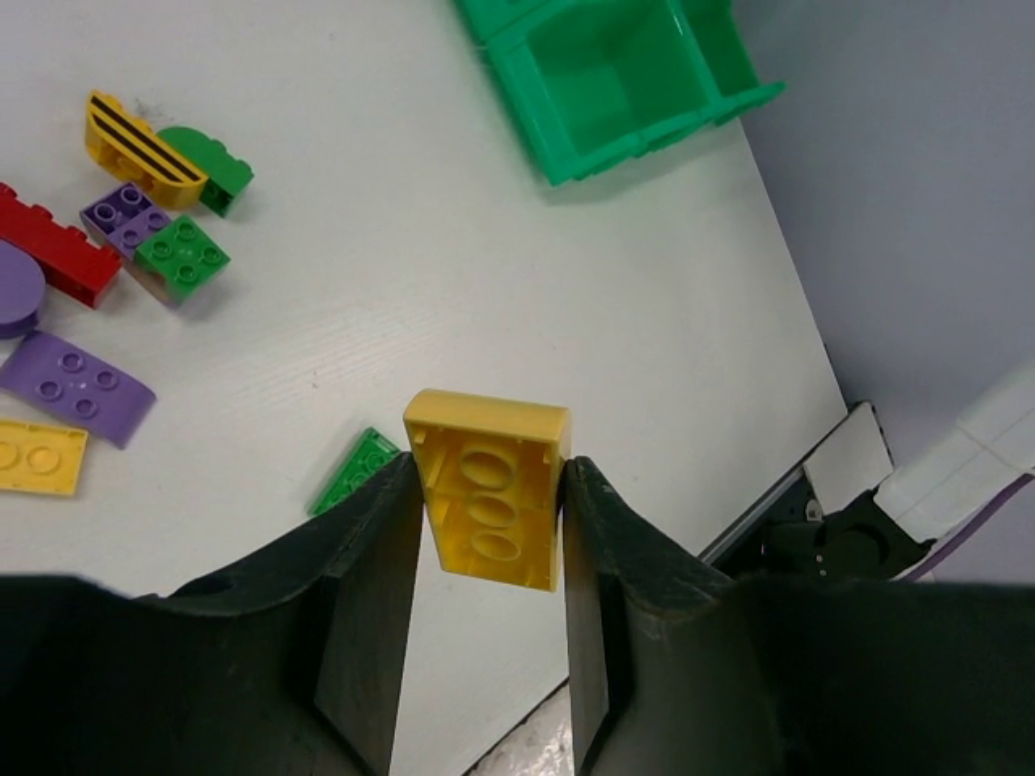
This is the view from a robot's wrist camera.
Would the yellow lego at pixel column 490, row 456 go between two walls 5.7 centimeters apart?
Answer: Yes
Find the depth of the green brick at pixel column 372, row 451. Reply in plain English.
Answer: Close to 38.1 centimeters.
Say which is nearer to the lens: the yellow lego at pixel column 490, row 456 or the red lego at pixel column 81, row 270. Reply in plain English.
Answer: It's the yellow lego.
